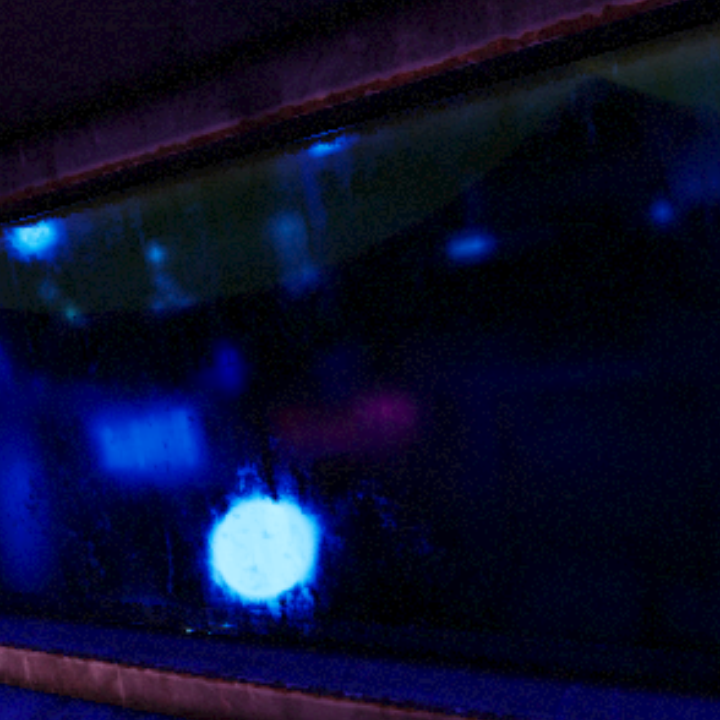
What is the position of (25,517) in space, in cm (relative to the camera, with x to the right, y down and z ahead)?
(-98, 47, 232)

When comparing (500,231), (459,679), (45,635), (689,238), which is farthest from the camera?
(45,635)

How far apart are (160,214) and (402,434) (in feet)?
2.61

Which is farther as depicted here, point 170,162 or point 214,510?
point 214,510

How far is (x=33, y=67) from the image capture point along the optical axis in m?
1.51

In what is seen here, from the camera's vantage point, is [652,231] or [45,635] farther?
[45,635]

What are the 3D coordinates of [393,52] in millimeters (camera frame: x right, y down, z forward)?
(57, -520, 1330)

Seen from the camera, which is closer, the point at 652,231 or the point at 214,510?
the point at 652,231

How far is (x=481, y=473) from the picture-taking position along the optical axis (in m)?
1.56

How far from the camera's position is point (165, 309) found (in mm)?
1918

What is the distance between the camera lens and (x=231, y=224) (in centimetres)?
178

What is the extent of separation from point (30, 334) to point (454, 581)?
1349 millimetres

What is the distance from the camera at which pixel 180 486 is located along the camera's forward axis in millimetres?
1982

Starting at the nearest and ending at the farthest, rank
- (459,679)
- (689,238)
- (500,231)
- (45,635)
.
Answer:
1. (689,238)
2. (500,231)
3. (459,679)
4. (45,635)

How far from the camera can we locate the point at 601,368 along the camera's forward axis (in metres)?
1.41

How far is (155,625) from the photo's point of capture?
210 centimetres

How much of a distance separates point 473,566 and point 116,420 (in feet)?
3.36

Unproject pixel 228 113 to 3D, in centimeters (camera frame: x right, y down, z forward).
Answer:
(-25, -47, 152)

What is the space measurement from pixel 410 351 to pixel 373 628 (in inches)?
25.1

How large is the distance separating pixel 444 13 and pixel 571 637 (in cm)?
116

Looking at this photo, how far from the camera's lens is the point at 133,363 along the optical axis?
200 cm

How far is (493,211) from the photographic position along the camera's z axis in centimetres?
147

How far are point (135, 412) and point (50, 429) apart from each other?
35 cm
